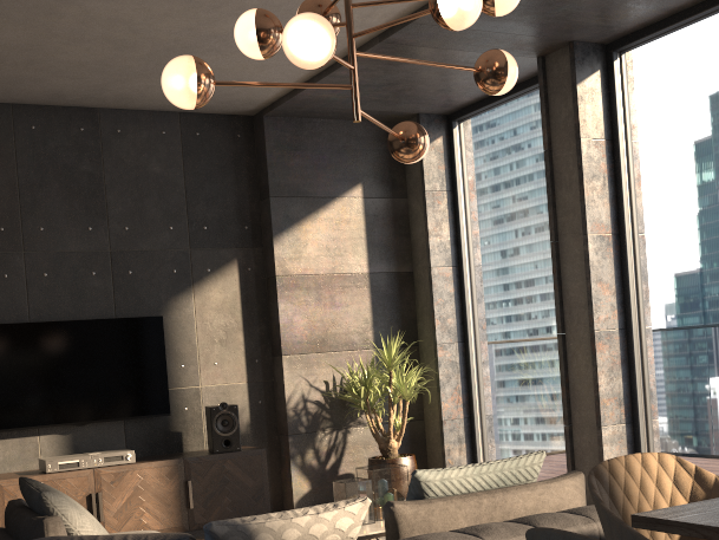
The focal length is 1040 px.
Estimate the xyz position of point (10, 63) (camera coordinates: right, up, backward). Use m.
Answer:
(-2.08, 1.22, -6.51)

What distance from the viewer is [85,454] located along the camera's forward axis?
7.05 metres

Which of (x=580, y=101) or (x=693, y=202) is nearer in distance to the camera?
(x=693, y=202)

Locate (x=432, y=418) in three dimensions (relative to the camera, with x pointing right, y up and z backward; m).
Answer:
(0.58, -1.19, -8.25)

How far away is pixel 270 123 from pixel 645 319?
325 centimetres

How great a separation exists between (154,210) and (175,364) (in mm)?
1127

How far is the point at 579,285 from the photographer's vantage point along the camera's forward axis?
6.59m

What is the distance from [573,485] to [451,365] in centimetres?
462

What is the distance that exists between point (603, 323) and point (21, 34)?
12.4ft

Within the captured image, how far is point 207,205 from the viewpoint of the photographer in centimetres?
795

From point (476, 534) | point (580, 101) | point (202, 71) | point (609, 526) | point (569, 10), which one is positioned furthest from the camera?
point (580, 101)

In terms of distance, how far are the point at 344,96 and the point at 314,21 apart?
396 cm

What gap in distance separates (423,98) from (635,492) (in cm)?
543

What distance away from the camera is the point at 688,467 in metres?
2.81

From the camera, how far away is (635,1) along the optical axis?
19.3 feet

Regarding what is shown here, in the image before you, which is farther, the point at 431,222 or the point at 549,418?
the point at 431,222

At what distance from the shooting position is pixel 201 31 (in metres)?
6.12

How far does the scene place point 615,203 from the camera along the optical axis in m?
6.59

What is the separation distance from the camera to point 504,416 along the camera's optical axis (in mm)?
7825

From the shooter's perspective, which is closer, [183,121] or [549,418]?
[549,418]

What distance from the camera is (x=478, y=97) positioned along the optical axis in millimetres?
7879

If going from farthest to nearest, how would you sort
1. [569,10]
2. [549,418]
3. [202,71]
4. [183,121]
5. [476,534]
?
[183,121], [549,418], [569,10], [202,71], [476,534]

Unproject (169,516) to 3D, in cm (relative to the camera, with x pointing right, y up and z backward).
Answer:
(-129, -167, -703)
